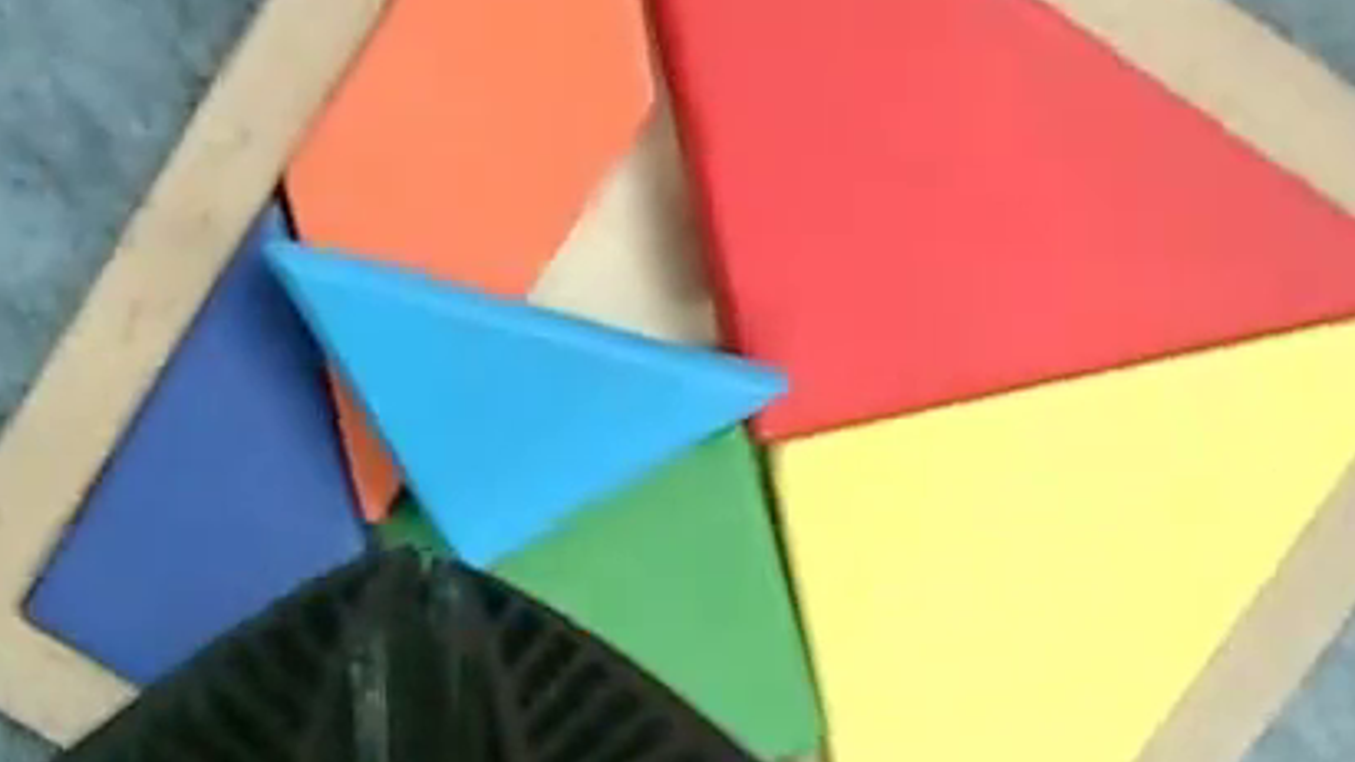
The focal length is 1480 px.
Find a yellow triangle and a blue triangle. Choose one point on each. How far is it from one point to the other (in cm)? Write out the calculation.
Yellow triangle: pixel (1023, 569), depth ≈ 14.6 cm
Blue triangle: pixel (519, 413), depth ≈ 14.0 cm
Offset in the image plane ≈ 5.2 cm
Depth offset = 14.6 - 14.0 = 0.6 cm
Distance = √(offset in the image plane² + depth offset²) = √(5.2² + 0.6²) = 5.2 cm
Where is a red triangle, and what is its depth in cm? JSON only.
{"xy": [964, 206], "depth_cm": 14.0}
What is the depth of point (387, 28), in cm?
13.7
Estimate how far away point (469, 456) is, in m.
0.14
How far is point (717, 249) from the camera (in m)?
0.14
